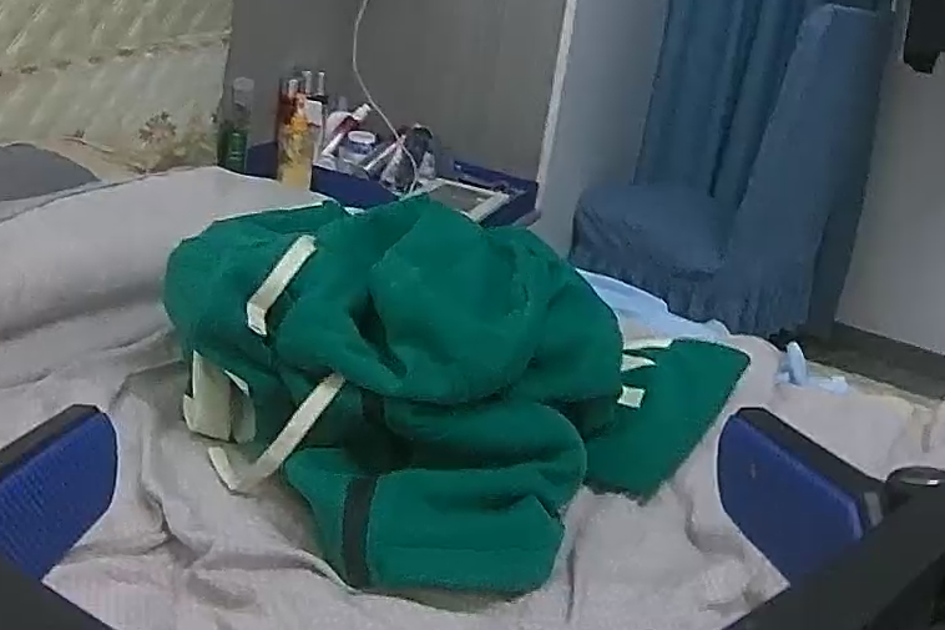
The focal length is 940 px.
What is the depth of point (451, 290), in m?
0.78
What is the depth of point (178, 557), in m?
0.60
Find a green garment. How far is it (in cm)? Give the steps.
Location: (494, 392)
Endpoints: (172, 256), (579, 487)
Size in pixels = √((579 - 172)² + (487 - 256)²) = 468 px
Physical size ≈ 38.6 cm
Distance = focal length · physical size / size in pixels = 940 · 38.6 / 468 = 77.5 cm
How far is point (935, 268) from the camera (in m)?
2.27
